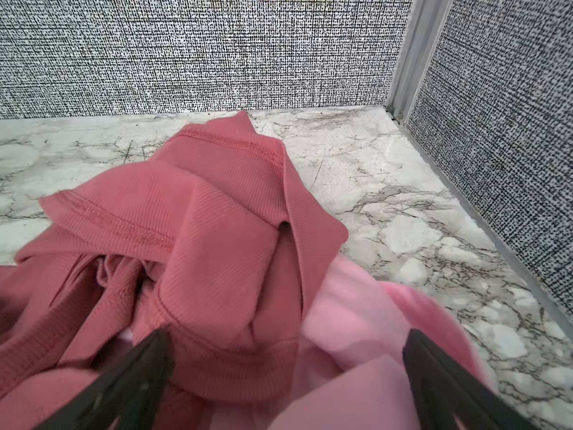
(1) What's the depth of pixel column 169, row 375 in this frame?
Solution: 9.5cm.
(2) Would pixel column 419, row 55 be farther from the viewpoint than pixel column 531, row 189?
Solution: Yes.
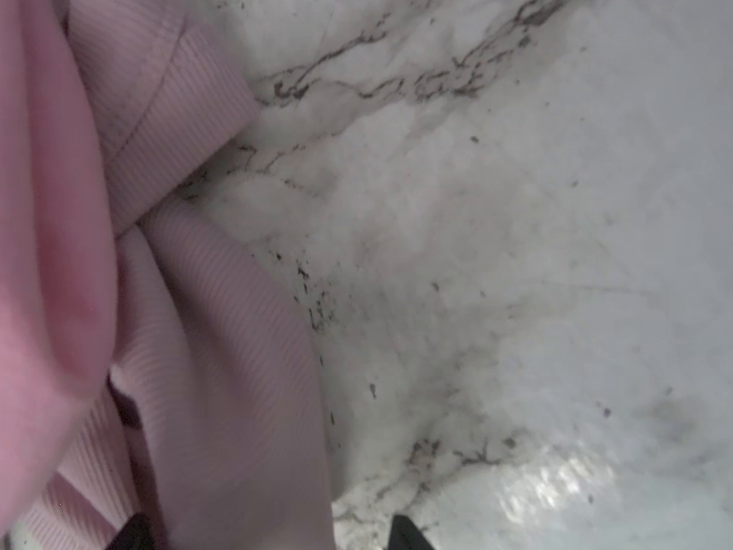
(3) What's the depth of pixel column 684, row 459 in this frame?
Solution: 11.3cm.
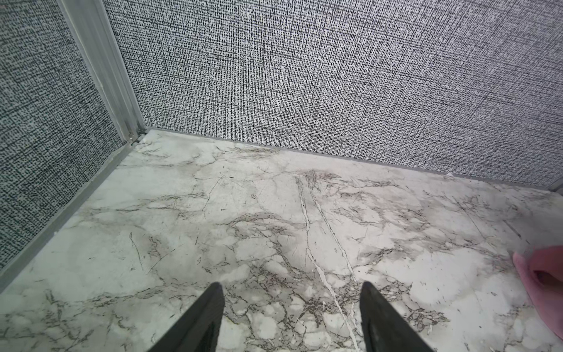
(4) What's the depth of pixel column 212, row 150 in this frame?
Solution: 42.2cm.
